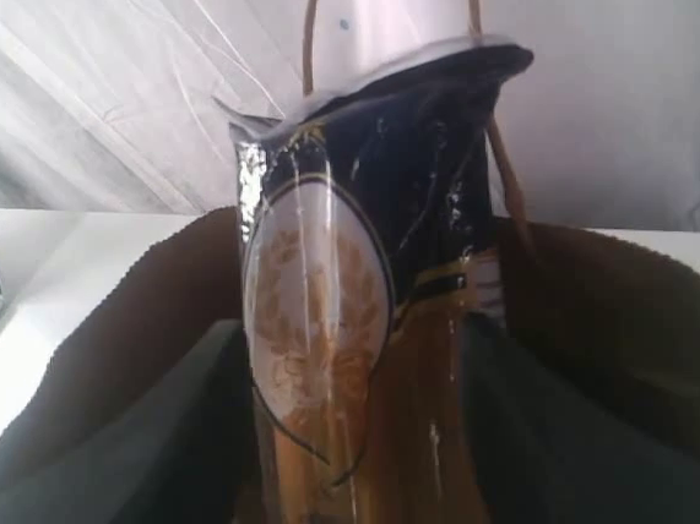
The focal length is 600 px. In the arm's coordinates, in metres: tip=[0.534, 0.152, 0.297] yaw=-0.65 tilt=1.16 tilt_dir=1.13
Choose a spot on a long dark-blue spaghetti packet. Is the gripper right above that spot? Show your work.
Long dark-blue spaghetti packet: at (352, 244)
Where the gripper would land: (414, 448)
Gap right in the image ≈ 0.000 m
Gap up in the image ≈ 0.034 m
Image right, in the arm's axes = (cos(yaw), sin(yaw)) = (cos(-0.65), sin(-0.65)) = (0.796, -0.605)
Image up, in the arm's axes = (-sin(yaw), cos(yaw)) = (0.605, 0.796)
Move = gap right * image right + gap up * image up = 0.000 * (0.796, -0.605) + 0.034 * (0.605, 0.796) = (0.021, 0.027) m
New position = tip + move = (0.534, 0.152) + (0.021, 0.027) = (0.555, 0.179) m
Length of the move = sqrt(0.021^2 + 0.027^2) = 0.034 m
Lined up (within 0.02 m)? 0.034 >= 0.02, so no
